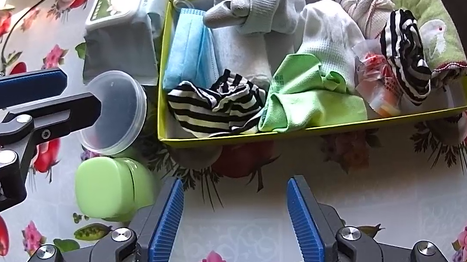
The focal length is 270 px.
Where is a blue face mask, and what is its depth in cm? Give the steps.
Location: (191, 61)
Opposite edges: (170, 47), (214, 57)
Apparent size = √((214 - 170)² + (57 - 47)²) = 45 px
Actual size ≈ 4.1 cm
Depth = focal length × actual size / apparent size = 270 × 4.1 / 45 = 24.6 cm
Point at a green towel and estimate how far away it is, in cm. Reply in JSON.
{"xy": [304, 98], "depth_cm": 19.4}
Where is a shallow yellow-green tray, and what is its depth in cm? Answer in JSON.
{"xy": [415, 118], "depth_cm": 17.8}
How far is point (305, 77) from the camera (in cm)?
19.6
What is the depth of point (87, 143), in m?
0.196
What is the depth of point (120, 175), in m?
0.181
